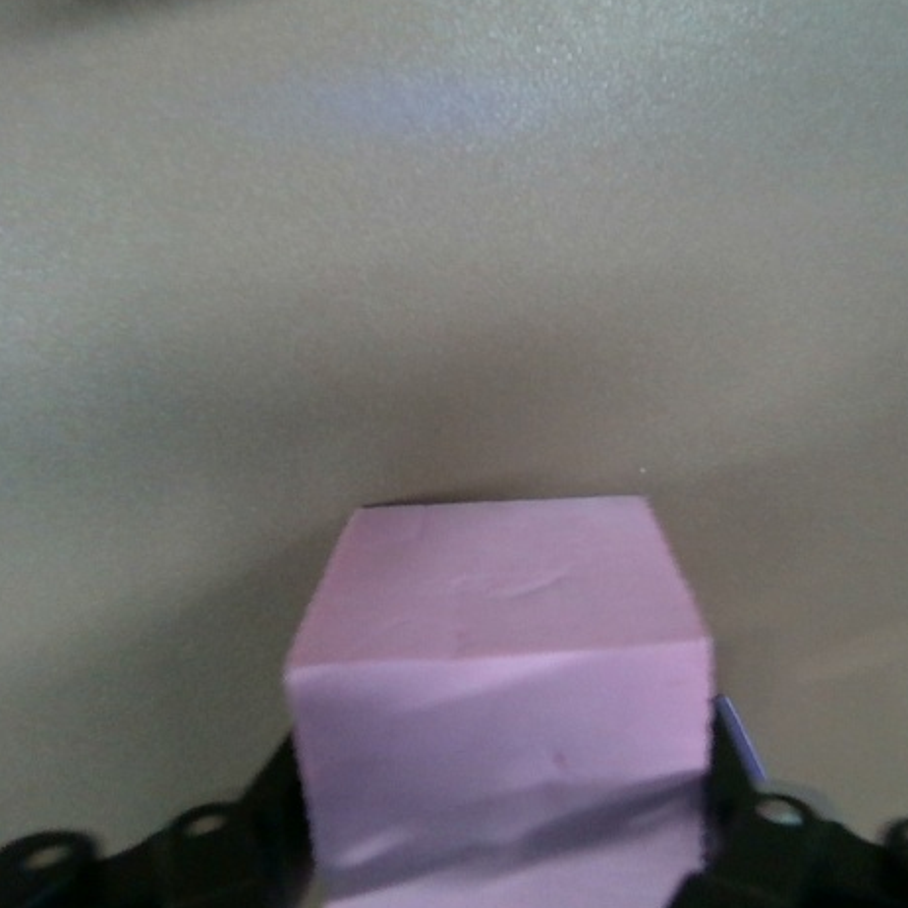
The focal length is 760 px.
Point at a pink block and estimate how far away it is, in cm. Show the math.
Pixel: (502, 667)
Edge pixels: (291, 707), (708, 707)
Apparent span = 708 − 291 = 417 px
Actual span ≈ 6.1 cm
Distance = focal length × actual span ÷ apparent span = 760 × 6.1 ÷ 417 = 11.1 cm
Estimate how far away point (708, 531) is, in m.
0.171
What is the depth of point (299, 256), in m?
0.144
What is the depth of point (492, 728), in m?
0.111
